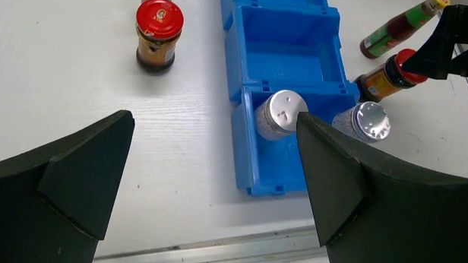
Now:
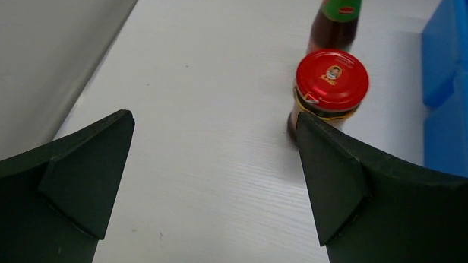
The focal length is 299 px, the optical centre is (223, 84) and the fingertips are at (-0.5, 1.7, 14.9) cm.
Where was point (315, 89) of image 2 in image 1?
[151, 26]
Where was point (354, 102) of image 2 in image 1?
[176, 31]
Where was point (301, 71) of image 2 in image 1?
[139, 15]
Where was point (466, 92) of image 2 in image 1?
[237, 19]
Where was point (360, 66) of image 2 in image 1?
[177, 8]
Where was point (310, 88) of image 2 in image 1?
[147, 26]
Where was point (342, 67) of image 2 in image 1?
[165, 10]
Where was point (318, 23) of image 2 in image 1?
out of view
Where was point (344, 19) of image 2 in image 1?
out of view
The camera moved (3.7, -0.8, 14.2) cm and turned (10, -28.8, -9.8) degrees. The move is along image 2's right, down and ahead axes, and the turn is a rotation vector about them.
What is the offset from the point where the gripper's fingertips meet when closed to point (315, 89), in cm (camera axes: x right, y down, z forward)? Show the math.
Match in image 1: (151, 26)
Lens distortion: small
With the camera's turn undone = (151, 26) rotated by (-10, 28.8, 9.8) degrees = (311, 81)
Disparity in y = 81 - 89 = -8 px, too small to triangulate
Estimated depth ≈ 26.6 cm
Right of the camera = (x - centre x) · depth / focal length = (315 - 223) · 26.6 / 299 = 8.2 cm
Down from the camera = (y - centre y) · depth / focal length = (89 - 84) · 26.6 / 299 = 0.4 cm
From the fingertips = (right, down, depth) - fingertips = (8.2, 0.4, 26.6) - (-0.5, 1.7, 14.9) = (8.7, -1.3, 11.7) cm
Between the fingers? no
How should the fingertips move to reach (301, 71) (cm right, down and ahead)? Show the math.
Match in image 1: (139, 15)
Lens distortion: small
With the camera's turn undone = (139, 15) rotated by (-10, 28.8, 9.8) degrees = (301, 69)
Disparity in y = 69 - 71 = -2 px, too small to triangulate
Estimated depth ≈ 27.8 cm
Right of the camera = (x - centre x) · depth / focal length = (301 - 223) · 27.8 / 299 = 7.3 cm
Down from the camera = (y - centre y) · depth / focal length = (71 - 84) · 27.8 / 299 = -1.2 cm
From the fingertips = (right, down, depth) - fingertips = (7.3, -1.2, 27.8) - (-0.5, 1.7, 14.9) = (7.8, -2.9, 12.9) cm
Between the fingers? no
